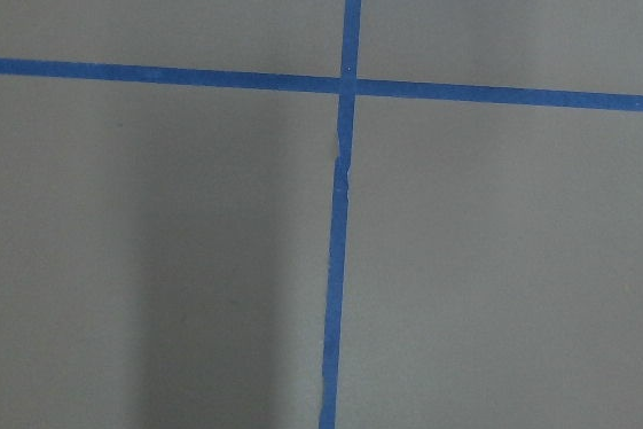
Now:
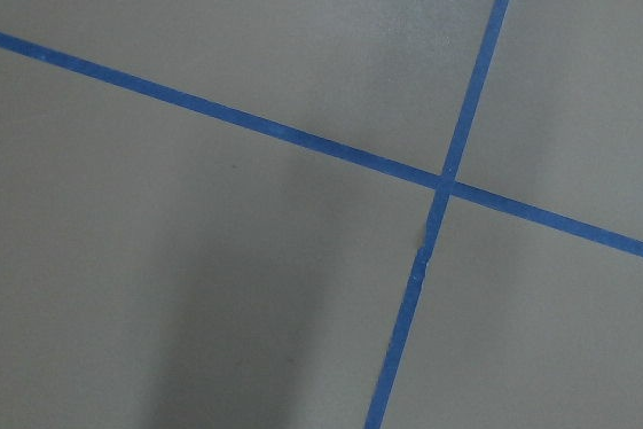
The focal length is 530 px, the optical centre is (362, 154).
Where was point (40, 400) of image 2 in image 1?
[1, 402]
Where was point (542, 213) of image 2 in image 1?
[457, 89]
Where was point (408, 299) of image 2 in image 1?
[337, 214]
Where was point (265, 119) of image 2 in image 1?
[138, 66]
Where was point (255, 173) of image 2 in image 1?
[143, 127]
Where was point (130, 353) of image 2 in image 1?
[73, 337]
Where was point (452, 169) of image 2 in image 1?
[350, 67]
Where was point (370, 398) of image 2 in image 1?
[323, 318]
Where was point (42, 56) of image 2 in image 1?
out of view
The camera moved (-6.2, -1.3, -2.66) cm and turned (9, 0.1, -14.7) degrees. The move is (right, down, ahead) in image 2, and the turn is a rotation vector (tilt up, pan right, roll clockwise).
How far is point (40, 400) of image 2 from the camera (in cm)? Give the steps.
In image 1: (1, 402)
Lens distortion: small
With the camera's turn undone = (1, 402) rotated by (-9, -0.1, 14.7) degrees = (-94, 399)
Shift in x = -94 - 40 = -134 px
Pixels from centre = -94 - 362 = -456 px
Depth = (focal length * move right - pixels from centre * move ahead) / shift = (530 * (-6.2) - (-456) * (-2.66)) / (-134) = (-3286 - 1212.96) / (-134) = -4498.96 / (-134) = 33.6 cm
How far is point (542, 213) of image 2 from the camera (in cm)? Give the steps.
In image 1: (457, 89)
Lens distortion: small
With the camera's turn undone = (457, 89) rotated by (-9, -0.1, 14.7) degrees = (458, 198)
Shift in x = 458 - 542 = -84 px
Pixels from centre = 458 - 362 = 96 px
Depth = (focal length * move right - pixels from centre * move ahead) / shift = (530 * (-6.2) - 96 * (-2.66)) / (-84) = (-3286 - (-255.36)) / (-84) = -3030.64 / (-84) = 36.1 cm
